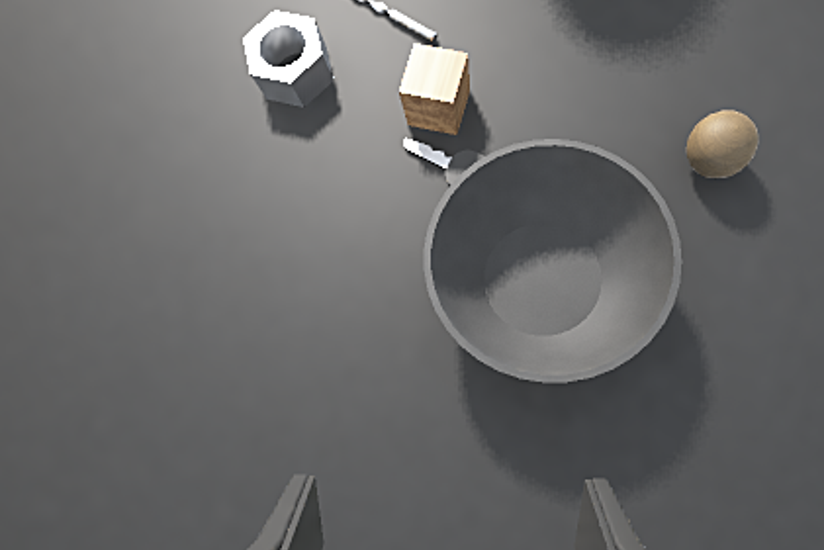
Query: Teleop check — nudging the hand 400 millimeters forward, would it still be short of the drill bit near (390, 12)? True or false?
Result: False.
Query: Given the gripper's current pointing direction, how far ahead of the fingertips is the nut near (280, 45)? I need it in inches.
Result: Roughly 9 inches.
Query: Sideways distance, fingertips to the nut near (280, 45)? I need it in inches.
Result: Left 4 inches.
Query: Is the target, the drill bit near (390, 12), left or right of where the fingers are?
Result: Left.
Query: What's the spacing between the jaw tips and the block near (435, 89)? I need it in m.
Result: Roughly 0.20 meters.
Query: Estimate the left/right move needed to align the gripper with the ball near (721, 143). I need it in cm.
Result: Right 12 centimeters.
